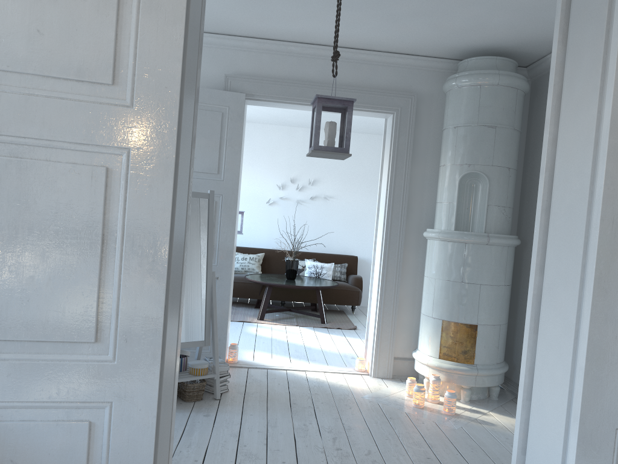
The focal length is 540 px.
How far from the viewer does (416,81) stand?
15.4 feet

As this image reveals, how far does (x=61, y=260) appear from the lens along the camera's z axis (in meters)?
1.47

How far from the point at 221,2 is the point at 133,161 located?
2.71 m

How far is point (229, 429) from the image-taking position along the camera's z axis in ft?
10.9

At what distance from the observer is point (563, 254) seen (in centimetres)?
182

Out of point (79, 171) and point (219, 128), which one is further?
point (219, 128)

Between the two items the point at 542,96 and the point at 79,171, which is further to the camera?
the point at 542,96

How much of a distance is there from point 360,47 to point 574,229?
10.5ft

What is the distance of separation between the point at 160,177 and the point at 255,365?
348cm

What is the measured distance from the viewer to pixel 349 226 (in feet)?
28.6

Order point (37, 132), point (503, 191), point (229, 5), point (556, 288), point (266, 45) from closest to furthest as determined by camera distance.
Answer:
point (37, 132) < point (556, 288) < point (229, 5) < point (503, 191) < point (266, 45)

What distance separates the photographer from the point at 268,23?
412cm

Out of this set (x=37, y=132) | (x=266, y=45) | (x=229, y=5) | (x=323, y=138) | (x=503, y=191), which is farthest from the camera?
(x=266, y=45)

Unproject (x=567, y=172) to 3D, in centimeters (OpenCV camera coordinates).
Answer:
(88, -24, 183)

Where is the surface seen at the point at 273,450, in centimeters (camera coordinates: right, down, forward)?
(-20, 120, 308)

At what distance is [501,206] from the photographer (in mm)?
4220

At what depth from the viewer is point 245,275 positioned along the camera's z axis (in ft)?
24.2

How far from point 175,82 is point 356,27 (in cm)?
288

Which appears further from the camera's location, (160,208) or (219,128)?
(219,128)

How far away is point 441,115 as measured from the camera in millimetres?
4715

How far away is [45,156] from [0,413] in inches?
28.0

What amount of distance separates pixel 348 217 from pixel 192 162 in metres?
6.92

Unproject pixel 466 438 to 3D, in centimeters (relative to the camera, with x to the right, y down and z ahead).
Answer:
(102, 128, 349)
